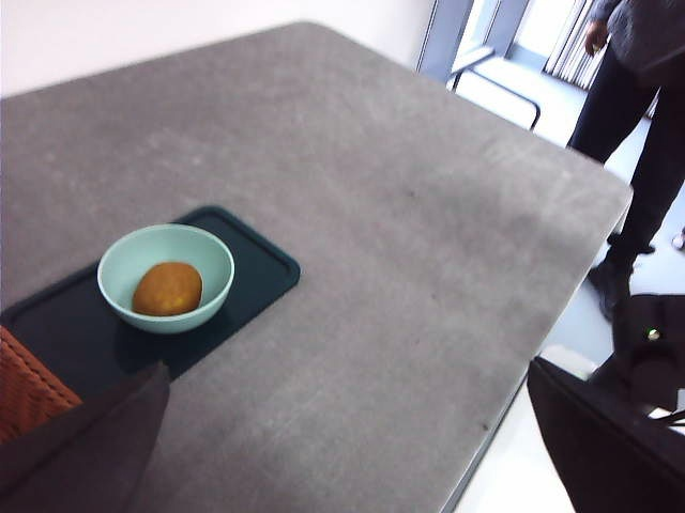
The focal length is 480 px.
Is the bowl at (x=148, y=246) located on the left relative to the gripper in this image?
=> yep
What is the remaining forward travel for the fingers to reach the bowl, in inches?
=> 14.5
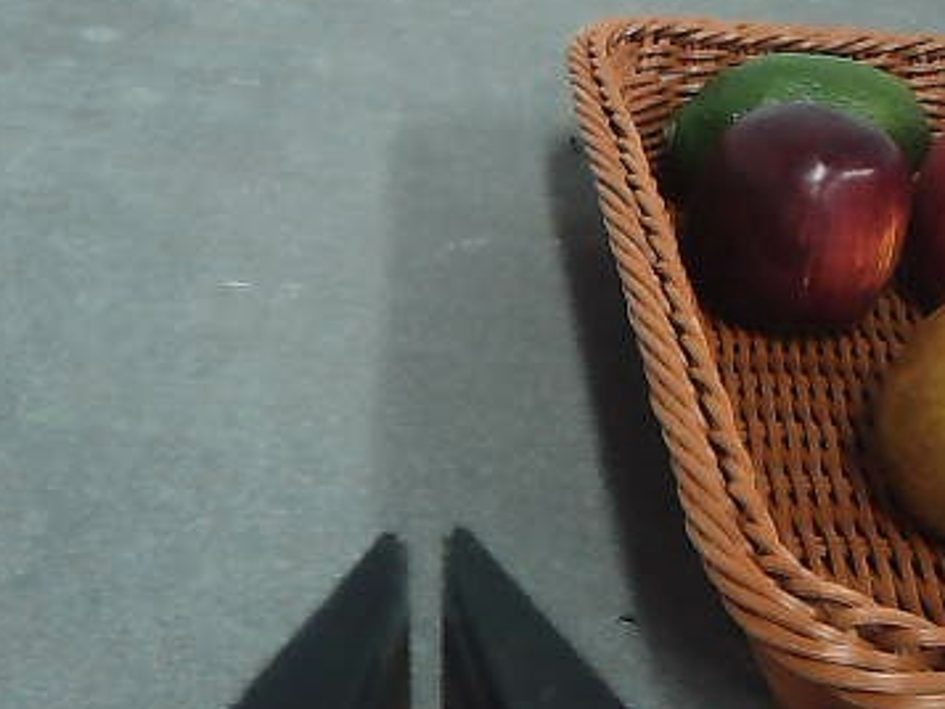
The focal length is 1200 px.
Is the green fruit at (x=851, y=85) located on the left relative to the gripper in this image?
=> nope
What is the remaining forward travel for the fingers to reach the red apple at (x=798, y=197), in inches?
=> 8.6
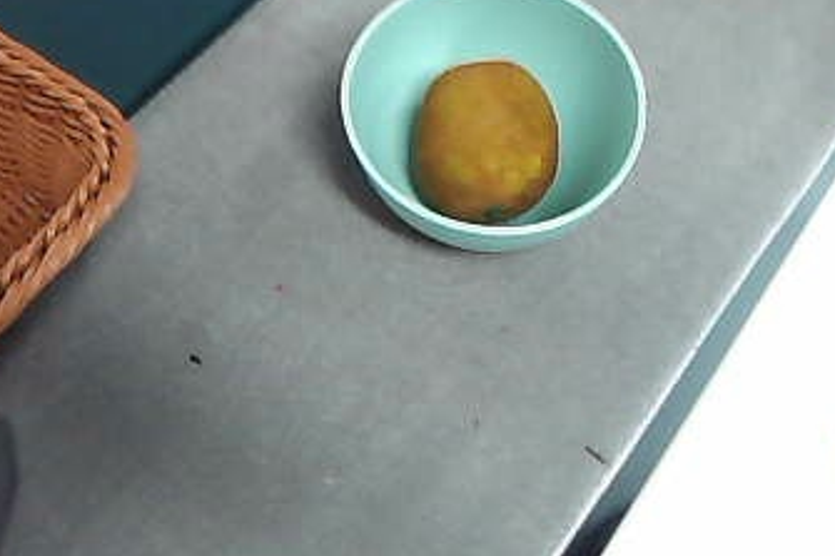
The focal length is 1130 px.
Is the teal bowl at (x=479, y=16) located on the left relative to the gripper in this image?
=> nope
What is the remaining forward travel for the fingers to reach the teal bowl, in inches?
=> 14.6
